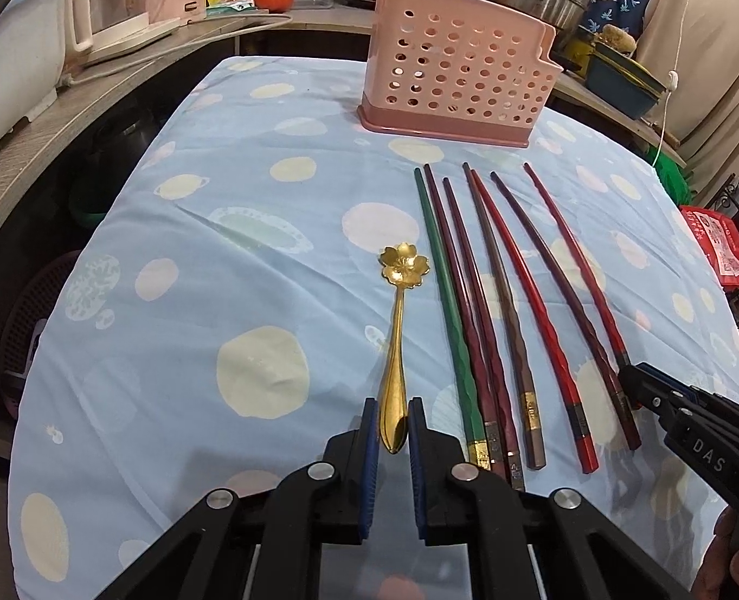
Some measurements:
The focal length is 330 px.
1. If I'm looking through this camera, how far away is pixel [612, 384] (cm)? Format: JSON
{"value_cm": 15.9}
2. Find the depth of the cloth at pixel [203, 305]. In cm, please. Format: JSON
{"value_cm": 16.0}
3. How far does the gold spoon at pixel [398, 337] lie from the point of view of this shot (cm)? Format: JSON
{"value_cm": 16.2}
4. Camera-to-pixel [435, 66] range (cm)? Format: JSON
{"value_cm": 22.8}
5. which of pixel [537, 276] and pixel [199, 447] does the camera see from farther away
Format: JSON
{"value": "pixel [537, 276]"}
